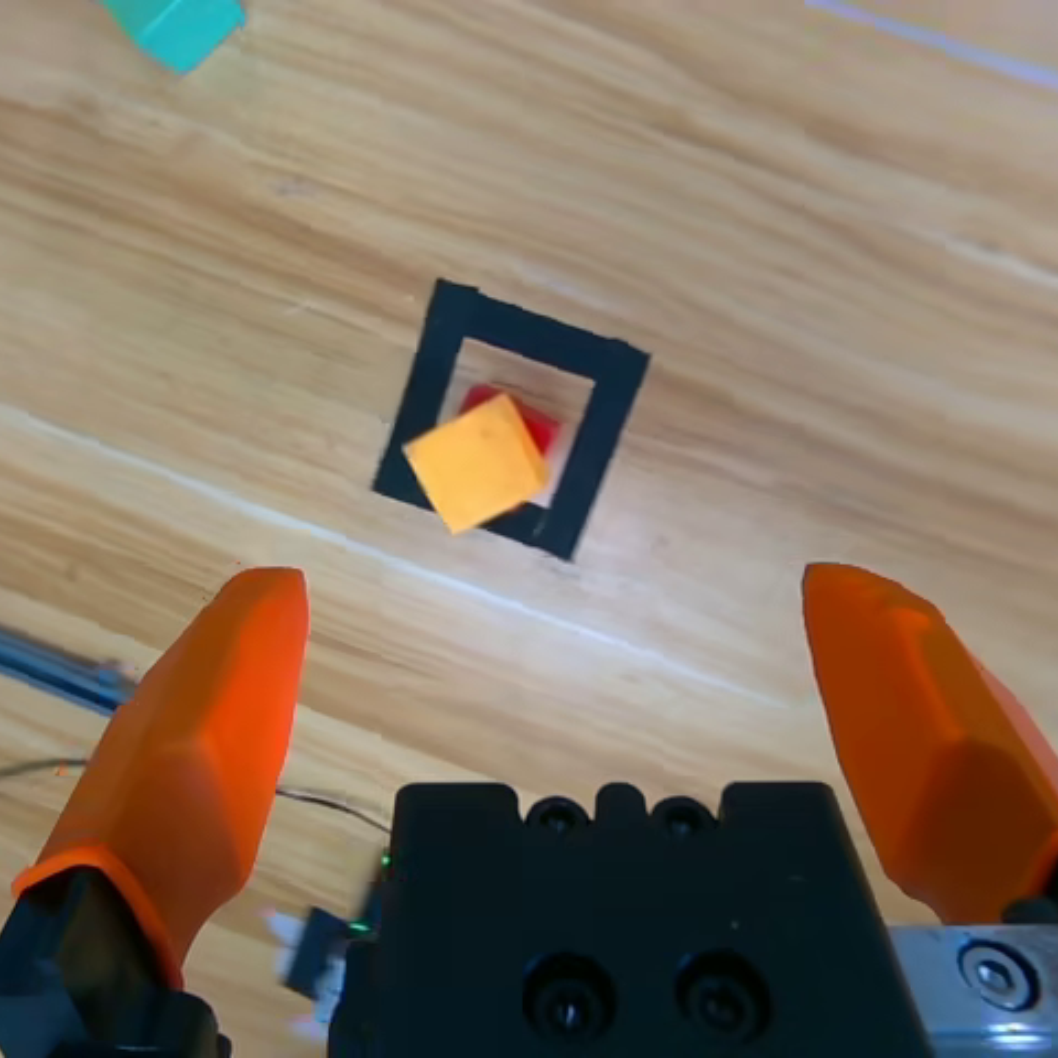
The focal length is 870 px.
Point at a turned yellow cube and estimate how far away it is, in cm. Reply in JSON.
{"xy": [481, 468], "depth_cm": 32.4}
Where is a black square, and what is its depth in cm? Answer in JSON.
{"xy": [461, 314], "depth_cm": 39.1}
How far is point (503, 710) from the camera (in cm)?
42.9
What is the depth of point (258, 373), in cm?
40.8
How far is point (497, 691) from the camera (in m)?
0.427
